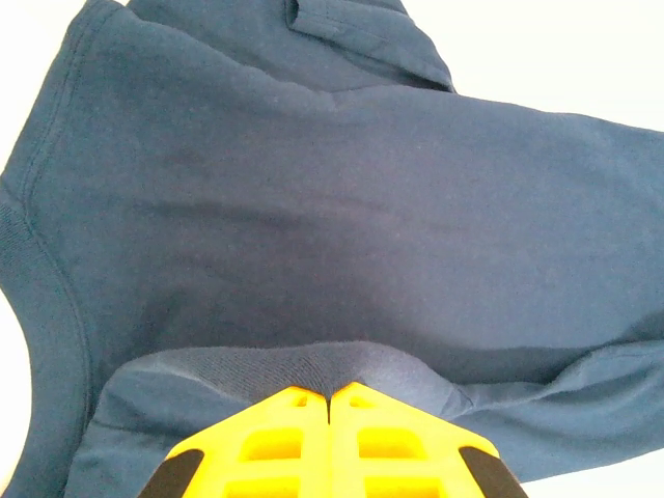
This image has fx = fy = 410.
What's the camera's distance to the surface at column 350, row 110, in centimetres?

25.7

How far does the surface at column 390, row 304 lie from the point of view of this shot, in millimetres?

272

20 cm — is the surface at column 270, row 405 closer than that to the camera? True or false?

true

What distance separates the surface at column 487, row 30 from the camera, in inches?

11.8

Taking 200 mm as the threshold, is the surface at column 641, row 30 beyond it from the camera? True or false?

true

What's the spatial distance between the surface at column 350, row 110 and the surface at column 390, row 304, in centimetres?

12.8

